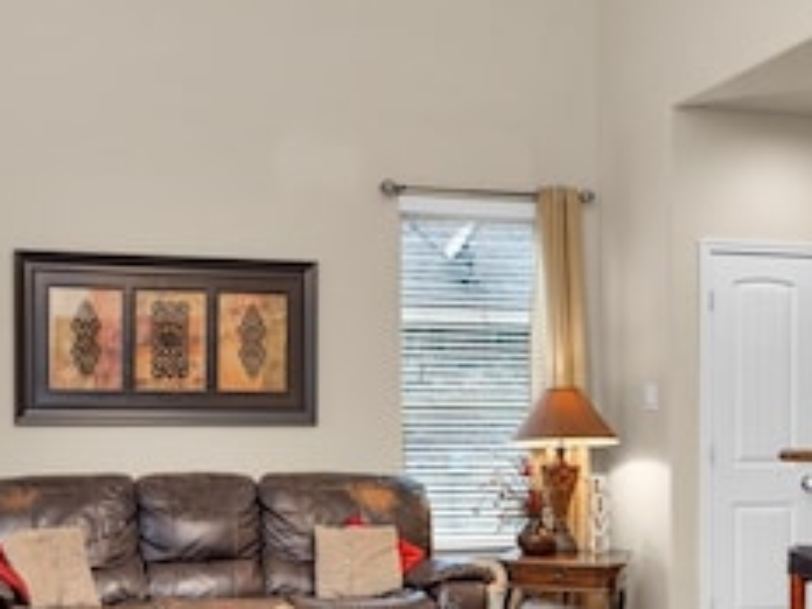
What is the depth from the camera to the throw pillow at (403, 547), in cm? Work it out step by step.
Edges: (352, 519), (414, 573)
True size parallel to the image plane ≈ 38.1 cm
Apparent size = √((414 − 352)² + (573 − 519)²) = 82 px
Focal length ≈ 1160 px
Depth = focal length × true size / apparent size = 1160 × 38.1 / 82 = 539.0 cm
